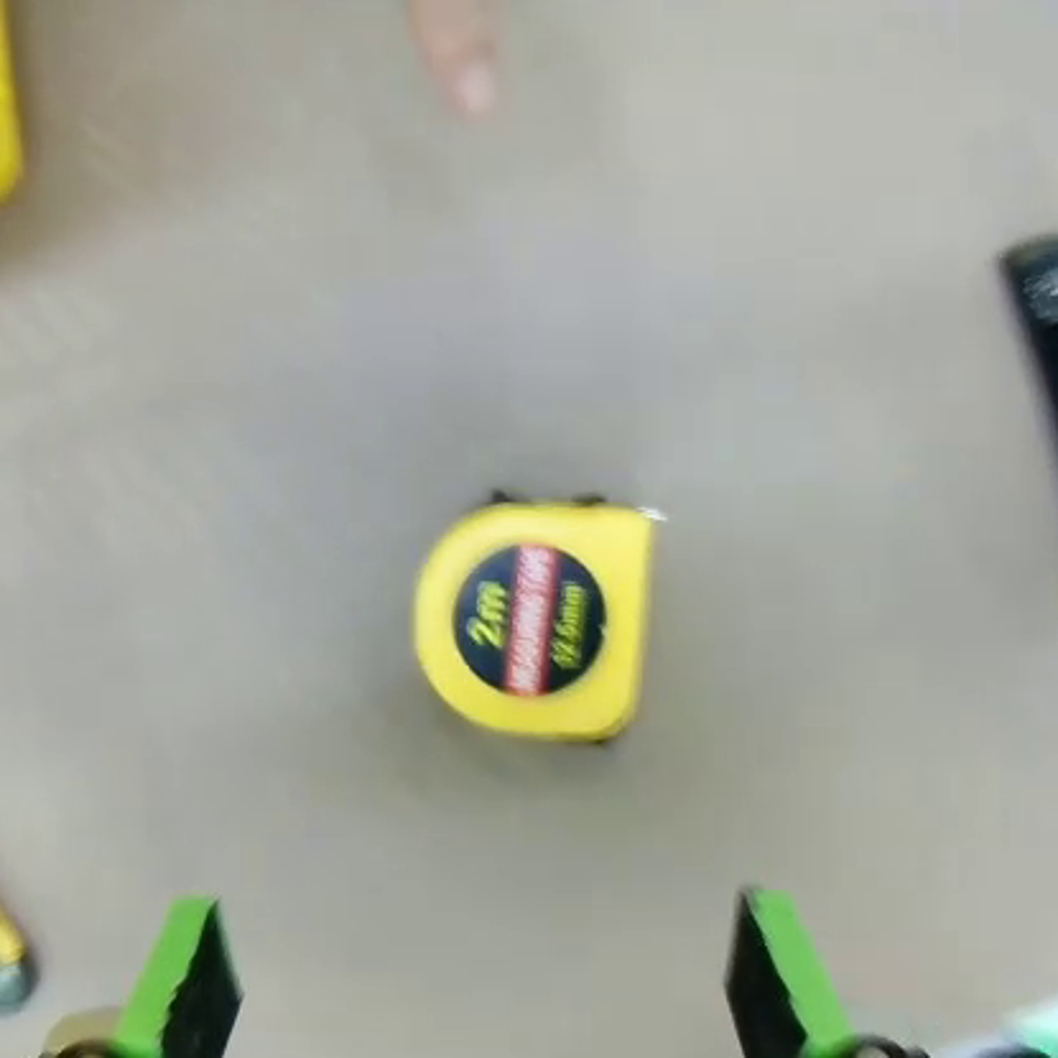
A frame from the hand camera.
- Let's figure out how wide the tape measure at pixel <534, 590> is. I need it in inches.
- For the tape measure at pixel <534, 590>, the width is 2.3in.
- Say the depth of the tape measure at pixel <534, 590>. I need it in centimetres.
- The tape measure at pixel <534, 590> lies at roughly 22.9cm from the camera.
